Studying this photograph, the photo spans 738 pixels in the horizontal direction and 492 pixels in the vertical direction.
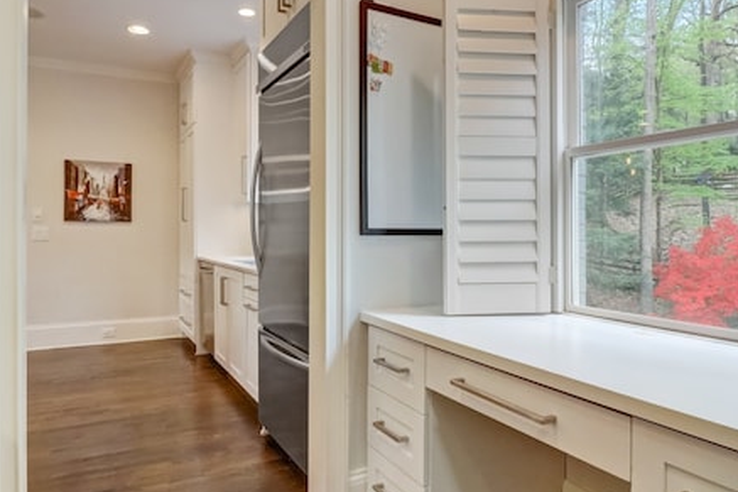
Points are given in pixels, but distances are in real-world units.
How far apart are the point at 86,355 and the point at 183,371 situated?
3.67 ft

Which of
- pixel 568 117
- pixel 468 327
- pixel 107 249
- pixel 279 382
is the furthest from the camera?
pixel 107 249

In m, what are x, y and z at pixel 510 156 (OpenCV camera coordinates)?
(0.51, -0.32, 1.84)

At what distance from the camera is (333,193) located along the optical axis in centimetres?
182

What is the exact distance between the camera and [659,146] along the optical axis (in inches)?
65.6

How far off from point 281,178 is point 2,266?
1.20 meters

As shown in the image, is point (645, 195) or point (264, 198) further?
point (264, 198)

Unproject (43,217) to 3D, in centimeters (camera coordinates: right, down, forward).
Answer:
(-312, -28, 477)

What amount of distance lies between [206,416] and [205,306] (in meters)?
1.57

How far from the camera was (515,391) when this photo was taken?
1.24 meters

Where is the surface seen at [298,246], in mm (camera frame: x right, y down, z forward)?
(-304, -1, 2149)

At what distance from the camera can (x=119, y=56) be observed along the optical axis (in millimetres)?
4657

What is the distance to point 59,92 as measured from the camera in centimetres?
478

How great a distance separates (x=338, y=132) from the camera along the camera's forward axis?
1814 mm

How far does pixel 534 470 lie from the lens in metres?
1.79

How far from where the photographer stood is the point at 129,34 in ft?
13.5

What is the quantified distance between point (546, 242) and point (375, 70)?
90 cm

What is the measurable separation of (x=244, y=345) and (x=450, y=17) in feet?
7.81

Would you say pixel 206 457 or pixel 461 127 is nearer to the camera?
pixel 461 127

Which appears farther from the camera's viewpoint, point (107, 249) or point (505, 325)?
point (107, 249)

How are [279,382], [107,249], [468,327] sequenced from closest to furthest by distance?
1. [468,327]
2. [279,382]
3. [107,249]

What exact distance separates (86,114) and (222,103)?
141cm

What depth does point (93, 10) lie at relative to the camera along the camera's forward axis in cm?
363
